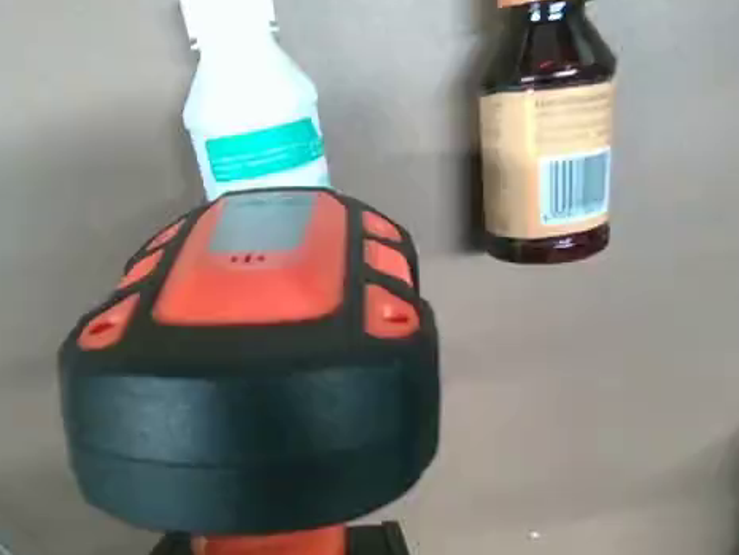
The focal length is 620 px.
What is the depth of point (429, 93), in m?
0.227
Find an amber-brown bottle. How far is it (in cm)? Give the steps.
Pixel: (544, 129)
Endpoints: (474, 113), (612, 119)
Size in the image = √((612 - 474)² + (119 - 113)²) = 138 px
Actual size ≈ 4.4 cm
Depth = focal length × actual size / size in the image = 620 × 4.4 / 138 = 19.8 cm
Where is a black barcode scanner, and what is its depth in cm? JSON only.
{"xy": [251, 369], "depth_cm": 7.6}
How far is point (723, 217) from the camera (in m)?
0.252
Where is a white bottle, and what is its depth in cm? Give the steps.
Pixel: (248, 105)
Endpoints: (190, 90), (303, 72)
Size in the image = √((303 - 190)² + (90 - 72)²) = 114 px
Actual size ≈ 3.7 cm
Depth = focal length × actual size / size in the image = 620 × 3.7 / 114 = 20.1 cm
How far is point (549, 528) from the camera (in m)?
0.325
